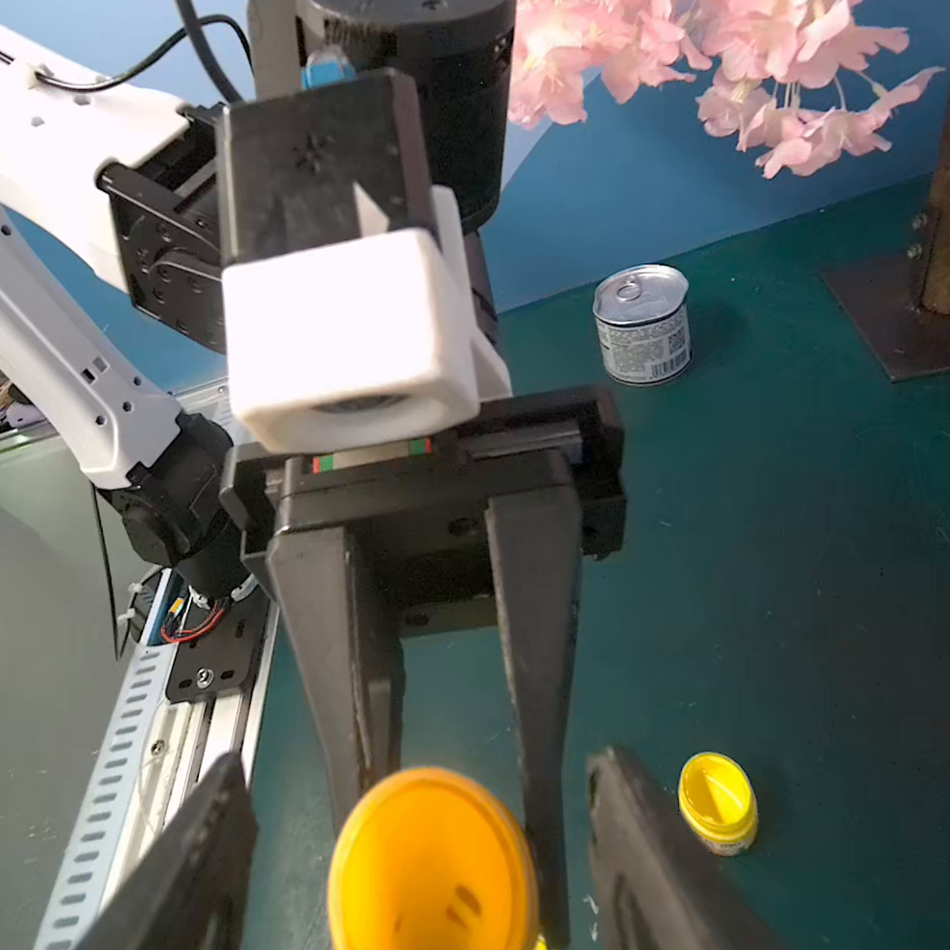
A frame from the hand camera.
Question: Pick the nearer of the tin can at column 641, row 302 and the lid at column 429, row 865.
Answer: The lid

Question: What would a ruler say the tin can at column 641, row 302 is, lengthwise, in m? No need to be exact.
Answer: 0.10 metres

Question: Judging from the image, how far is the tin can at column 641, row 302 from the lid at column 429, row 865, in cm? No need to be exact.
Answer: 50 centimetres

